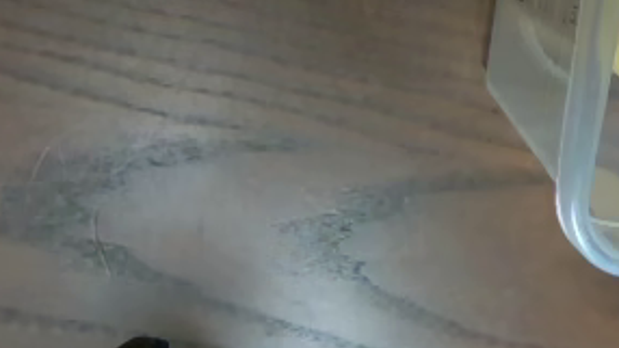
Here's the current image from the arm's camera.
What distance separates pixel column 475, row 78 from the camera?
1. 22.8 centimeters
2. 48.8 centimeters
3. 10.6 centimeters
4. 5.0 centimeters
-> 1
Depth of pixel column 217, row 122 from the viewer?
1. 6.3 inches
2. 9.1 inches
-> 2
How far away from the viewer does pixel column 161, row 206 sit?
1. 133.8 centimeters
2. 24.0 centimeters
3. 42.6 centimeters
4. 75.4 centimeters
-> 2
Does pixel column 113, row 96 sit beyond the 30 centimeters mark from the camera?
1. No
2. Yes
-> 1
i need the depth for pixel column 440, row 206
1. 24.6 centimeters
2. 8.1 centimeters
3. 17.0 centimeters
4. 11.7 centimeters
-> 1
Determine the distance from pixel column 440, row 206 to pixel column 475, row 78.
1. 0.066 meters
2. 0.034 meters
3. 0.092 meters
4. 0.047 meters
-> 4
